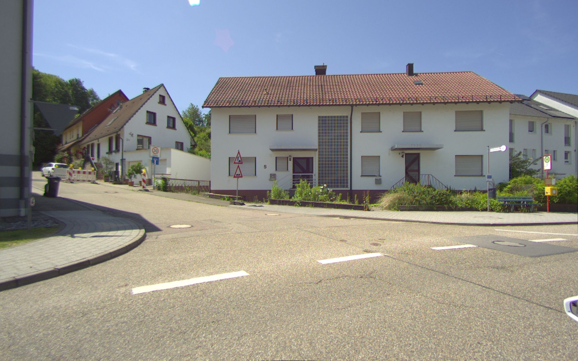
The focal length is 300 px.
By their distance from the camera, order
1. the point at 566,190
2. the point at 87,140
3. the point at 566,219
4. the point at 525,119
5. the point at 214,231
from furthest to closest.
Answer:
the point at 87,140 > the point at 525,119 > the point at 566,190 > the point at 566,219 > the point at 214,231

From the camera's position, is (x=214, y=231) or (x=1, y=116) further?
(x=1, y=116)

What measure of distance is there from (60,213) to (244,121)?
1240 centimetres

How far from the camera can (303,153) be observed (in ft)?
64.4

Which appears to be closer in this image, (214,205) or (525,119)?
(214,205)

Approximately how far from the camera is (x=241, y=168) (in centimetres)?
1992

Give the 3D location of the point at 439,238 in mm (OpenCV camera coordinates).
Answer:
(3988, 1433, 7972)

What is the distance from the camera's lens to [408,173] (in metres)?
19.3

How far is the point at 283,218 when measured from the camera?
36.7 ft

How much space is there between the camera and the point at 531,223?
1161 centimetres

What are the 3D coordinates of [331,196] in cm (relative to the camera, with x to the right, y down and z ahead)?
(248, 83, 1807)

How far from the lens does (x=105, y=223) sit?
26.1ft

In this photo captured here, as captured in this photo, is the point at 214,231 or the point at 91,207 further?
the point at 91,207

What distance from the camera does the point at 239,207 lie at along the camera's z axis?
15.0 meters

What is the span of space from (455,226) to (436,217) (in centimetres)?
173

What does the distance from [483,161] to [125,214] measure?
66.3ft

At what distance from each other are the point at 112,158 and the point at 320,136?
21709 mm

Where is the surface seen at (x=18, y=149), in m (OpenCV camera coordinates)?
(-8.18, -0.95, 8.89)

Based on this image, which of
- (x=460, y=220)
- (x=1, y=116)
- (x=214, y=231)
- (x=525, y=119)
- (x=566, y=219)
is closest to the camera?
(x=214, y=231)

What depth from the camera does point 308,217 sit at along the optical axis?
12117 mm

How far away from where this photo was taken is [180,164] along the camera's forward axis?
25.5m

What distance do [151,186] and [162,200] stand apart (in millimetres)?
8983

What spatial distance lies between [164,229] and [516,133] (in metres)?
34.4
